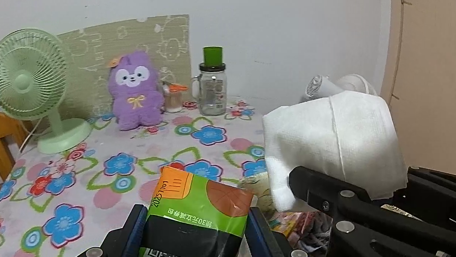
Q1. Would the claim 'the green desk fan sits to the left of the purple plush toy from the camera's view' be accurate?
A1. yes

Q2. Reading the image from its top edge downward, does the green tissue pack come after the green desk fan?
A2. yes

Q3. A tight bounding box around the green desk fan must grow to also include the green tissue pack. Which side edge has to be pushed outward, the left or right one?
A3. right

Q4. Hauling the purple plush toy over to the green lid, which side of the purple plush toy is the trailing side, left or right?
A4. left

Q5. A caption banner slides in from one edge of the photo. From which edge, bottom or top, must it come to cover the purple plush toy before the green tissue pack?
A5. top

